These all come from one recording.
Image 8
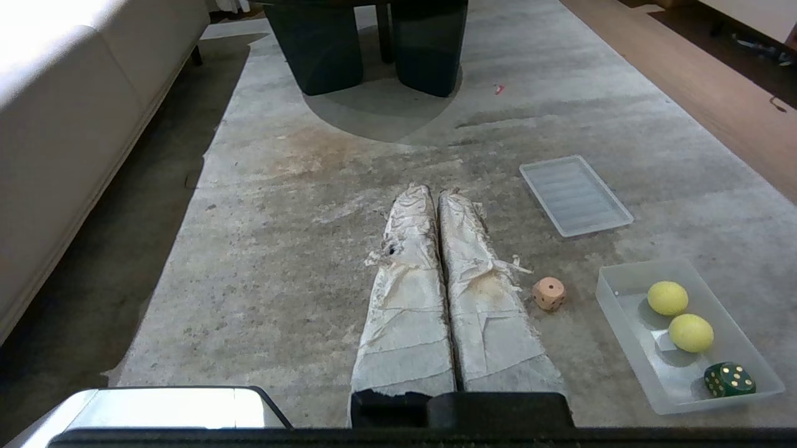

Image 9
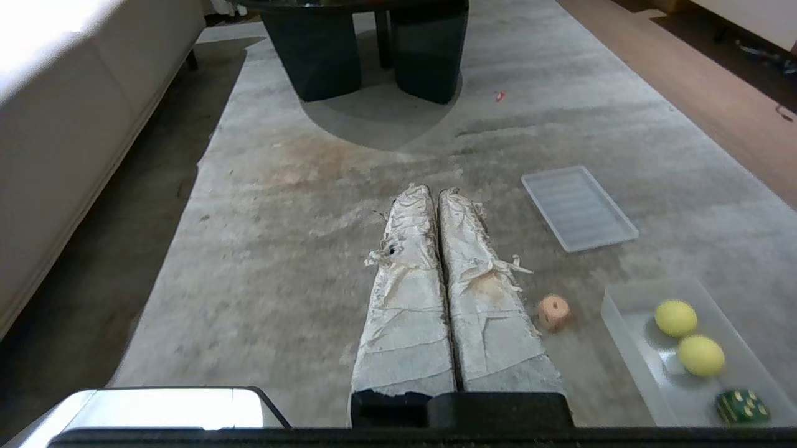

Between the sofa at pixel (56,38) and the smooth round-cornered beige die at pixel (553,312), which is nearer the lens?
The smooth round-cornered beige die
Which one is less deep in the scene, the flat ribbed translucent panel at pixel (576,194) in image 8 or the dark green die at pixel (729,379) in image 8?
The dark green die
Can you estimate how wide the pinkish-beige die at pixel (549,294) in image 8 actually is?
2.5 inches
